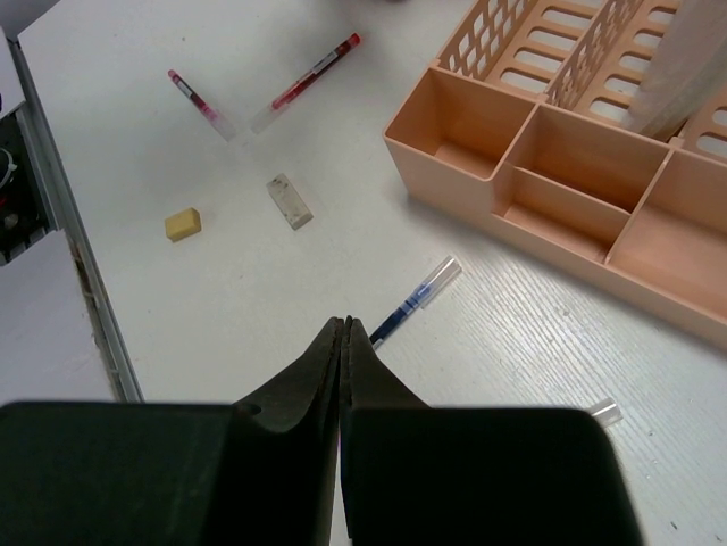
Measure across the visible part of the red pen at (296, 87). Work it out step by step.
Physical size ≈ 14.3 cm
Opposite edges: (252, 128), (357, 34)
Apparent size = √((357 - 252)² + (128 - 34)²) = 141 px
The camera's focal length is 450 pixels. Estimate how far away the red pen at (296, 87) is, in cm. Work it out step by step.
Depth = focal length · physical size / apparent size = 450 · 14.3 / 141 = 45.6 cm
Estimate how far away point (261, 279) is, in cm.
40.2
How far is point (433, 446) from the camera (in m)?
0.032
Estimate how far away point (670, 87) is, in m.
0.257
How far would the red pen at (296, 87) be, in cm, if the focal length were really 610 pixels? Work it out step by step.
Depth = focal length · physical size / apparent size = 610 · 14.3 / 141 = 61.9 cm
